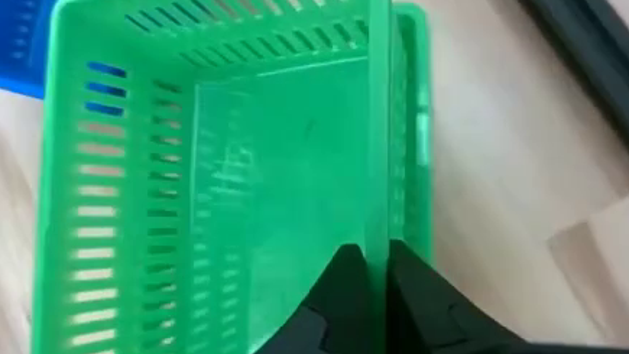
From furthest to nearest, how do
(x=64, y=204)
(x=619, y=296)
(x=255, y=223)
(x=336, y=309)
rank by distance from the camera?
(x=619, y=296), (x=255, y=223), (x=64, y=204), (x=336, y=309)

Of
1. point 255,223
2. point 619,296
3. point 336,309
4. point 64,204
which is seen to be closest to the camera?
point 336,309

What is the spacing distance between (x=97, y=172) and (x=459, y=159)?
15.6 cm

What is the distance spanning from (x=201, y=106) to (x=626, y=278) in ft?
0.63

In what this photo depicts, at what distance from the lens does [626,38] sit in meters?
0.20

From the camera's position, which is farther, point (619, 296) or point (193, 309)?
point (619, 296)

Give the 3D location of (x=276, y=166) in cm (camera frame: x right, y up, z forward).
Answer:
(-1.3, 0.3, 15.9)

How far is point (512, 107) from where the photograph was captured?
8.59 inches

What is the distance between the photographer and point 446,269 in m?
0.22

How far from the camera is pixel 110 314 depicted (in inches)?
5.84

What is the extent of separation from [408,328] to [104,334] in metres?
0.11

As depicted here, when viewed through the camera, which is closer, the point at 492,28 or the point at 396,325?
the point at 396,325

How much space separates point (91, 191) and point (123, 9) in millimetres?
57

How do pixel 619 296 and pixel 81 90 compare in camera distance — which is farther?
pixel 619 296

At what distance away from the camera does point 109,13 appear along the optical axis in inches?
5.62

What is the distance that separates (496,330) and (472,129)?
0.17 m

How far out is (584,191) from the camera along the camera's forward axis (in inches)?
8.19

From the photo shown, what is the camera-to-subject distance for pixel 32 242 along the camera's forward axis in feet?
0.91

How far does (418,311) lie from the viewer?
7.1 centimetres

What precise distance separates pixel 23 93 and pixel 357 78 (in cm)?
14.2

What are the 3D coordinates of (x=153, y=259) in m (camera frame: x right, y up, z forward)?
(-0.054, -0.028, 0.158)

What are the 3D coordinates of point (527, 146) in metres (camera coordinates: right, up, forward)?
(0.098, 0.014, 0.215)

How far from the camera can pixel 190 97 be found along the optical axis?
172 mm
